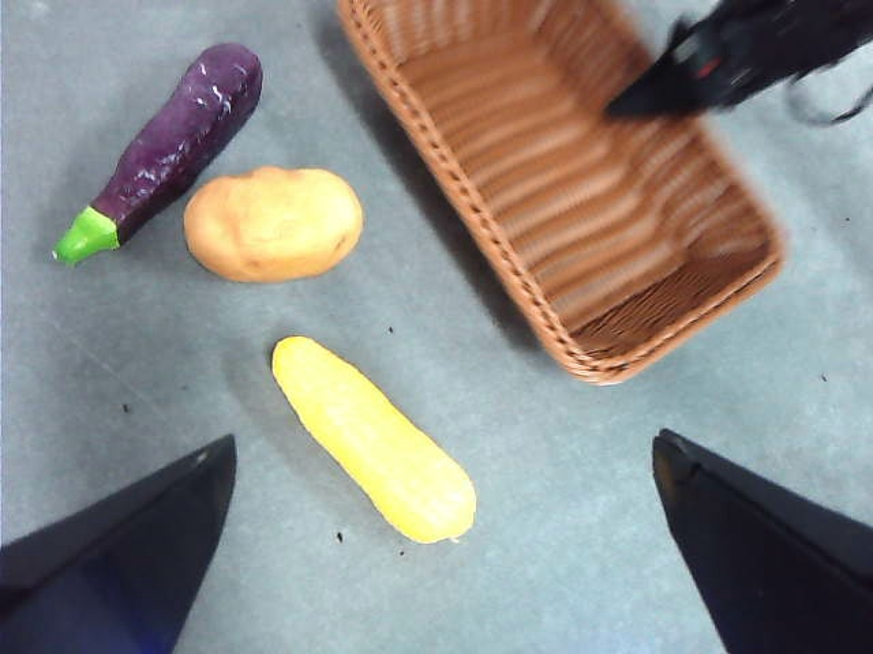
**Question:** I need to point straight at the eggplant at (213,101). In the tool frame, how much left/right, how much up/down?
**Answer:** 13.4 cm to the left / 6.9 cm up

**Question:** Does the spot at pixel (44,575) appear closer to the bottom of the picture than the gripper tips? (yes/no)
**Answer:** Yes

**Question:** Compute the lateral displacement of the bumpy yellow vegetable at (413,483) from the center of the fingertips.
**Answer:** 1.6 cm to the left

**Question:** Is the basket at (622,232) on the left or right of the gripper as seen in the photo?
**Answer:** Right

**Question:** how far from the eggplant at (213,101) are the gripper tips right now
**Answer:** 30.4 cm

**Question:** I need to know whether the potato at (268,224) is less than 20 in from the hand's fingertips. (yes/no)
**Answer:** Yes

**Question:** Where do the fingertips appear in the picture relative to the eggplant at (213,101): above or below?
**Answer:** Below

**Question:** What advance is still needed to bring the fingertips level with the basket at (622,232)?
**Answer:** 34.1 cm

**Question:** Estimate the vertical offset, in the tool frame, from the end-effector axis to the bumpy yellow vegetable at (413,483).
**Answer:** 10.6 cm down

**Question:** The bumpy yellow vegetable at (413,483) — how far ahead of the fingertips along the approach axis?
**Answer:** 14.2 cm

